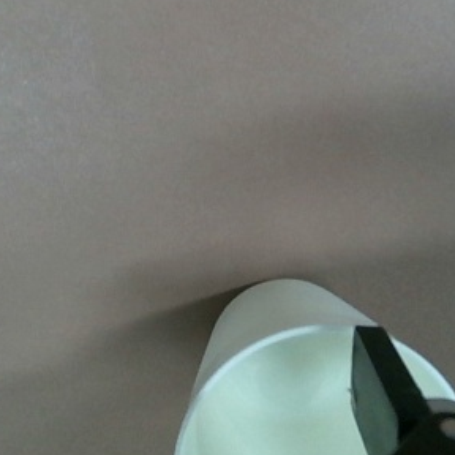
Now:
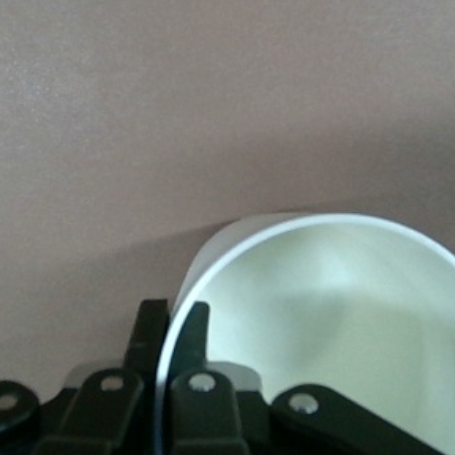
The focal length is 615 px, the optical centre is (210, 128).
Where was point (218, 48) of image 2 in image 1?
[222, 117]
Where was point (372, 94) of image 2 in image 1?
[359, 150]
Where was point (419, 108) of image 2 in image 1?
[402, 161]
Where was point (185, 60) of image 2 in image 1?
[193, 130]
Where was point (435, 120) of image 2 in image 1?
[416, 171]
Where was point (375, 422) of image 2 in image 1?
on the gripper
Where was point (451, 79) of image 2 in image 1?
[429, 134]
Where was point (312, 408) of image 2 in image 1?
on the gripper
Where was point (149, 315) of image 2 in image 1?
on the gripper
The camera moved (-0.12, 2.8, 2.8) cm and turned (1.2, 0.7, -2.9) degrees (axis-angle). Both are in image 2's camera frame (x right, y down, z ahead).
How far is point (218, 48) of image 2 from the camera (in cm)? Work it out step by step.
Match in image 1: (222, 117)
Lens distortion: small
Without the rotation = (222, 117) rotated by (-1.2, -0.7, 2.9) degrees = (215, 130)
Shift in y = 130 - 48 = 82 px
Pixels from centre = 130 - 128 = 2 px
Depth = (focal length * move down - pixels from centre * move ahead) / shift = (615 * 2.8 - 2 * 2.8) / 82 = (1722 - 5.6) / 82 = 1716.4 / 82 = 20.9 cm
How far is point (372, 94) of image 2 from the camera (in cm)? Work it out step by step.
Match in image 1: (359, 150)
Lens distortion: small
Without the rotation = (359, 150) rotated by (-1.2, -0.7, 2.9) degrees = (350, 170)
Shift in y = 170 - 94 = 76 px
Pixels from centre = 170 - 128 = 42 px
Depth = (focal length * move down - pixels from centre * move ahead) / shift = (615 * 2.8 - 42 * 2.8) / 76 = (1722 - 117.6) / 76 = 1604.4 / 76 = 21.1 cm
